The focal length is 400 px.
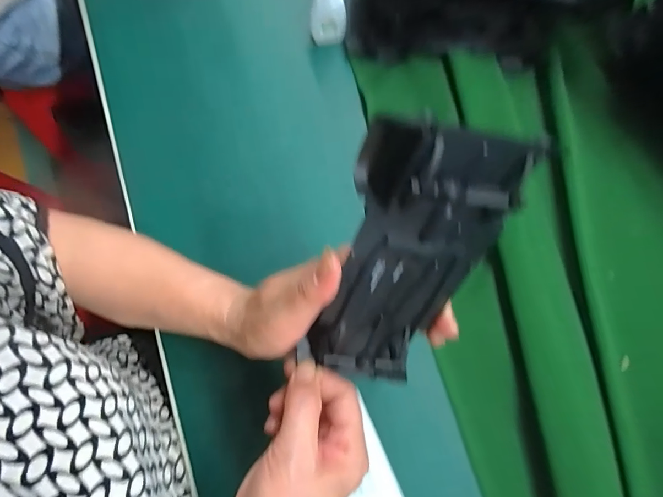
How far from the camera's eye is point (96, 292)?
0.979 ft

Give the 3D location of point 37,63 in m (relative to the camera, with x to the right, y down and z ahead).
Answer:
(-0.475, -0.299, 0.642)

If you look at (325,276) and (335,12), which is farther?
(335,12)

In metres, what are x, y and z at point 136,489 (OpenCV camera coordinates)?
(-0.108, 0.134, 0.221)

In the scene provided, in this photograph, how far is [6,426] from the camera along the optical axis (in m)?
0.196

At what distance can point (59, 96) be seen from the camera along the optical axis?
788 mm

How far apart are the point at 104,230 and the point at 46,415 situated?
0.145m

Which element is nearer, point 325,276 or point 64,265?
point 325,276

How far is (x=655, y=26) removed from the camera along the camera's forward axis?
1.187 feet

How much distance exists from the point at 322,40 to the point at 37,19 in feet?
1.593

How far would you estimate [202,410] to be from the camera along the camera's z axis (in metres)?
0.336

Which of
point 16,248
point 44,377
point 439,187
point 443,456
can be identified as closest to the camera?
point 439,187

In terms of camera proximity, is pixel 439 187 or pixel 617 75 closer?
pixel 439 187

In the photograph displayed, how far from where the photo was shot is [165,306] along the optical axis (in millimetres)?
283

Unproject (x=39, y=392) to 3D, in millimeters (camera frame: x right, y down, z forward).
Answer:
(-157, 78, 214)

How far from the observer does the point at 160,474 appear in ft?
0.834

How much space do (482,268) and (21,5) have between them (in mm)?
736

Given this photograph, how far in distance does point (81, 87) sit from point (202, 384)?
728 millimetres

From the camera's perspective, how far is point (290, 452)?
0.214 metres

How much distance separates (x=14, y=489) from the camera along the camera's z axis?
0.599ft

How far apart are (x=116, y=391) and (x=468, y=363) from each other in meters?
0.272

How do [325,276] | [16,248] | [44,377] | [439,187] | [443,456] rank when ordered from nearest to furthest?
[439,187] < [325,276] < [44,377] < [16,248] < [443,456]

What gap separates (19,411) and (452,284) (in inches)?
9.15
